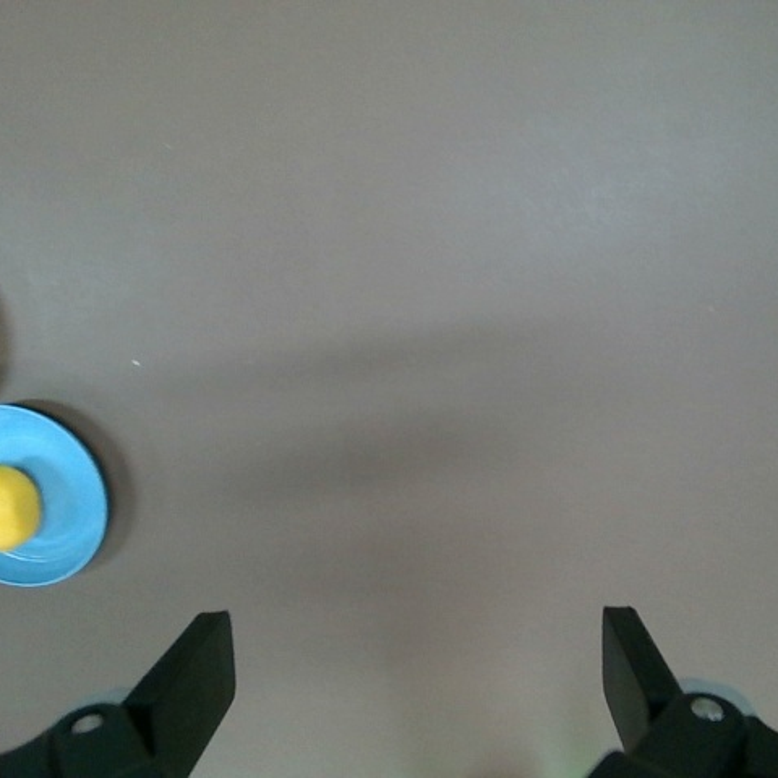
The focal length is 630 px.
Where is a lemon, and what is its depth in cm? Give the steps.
Pixel: (0, 508)
Edge pixels: (0, 465), (0, 551)
Apparent span = 551 − 465 = 86 px
Physical span ≈ 8.7 cm
Distance from the camera = focal length × physical span ÷ apparent span = 630 × 8.7 ÷ 86 = 63.7 cm
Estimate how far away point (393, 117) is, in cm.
56.1
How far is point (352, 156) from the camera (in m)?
0.571
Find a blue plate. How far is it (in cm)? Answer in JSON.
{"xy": [75, 519], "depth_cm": 66.2}
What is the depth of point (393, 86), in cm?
55.6
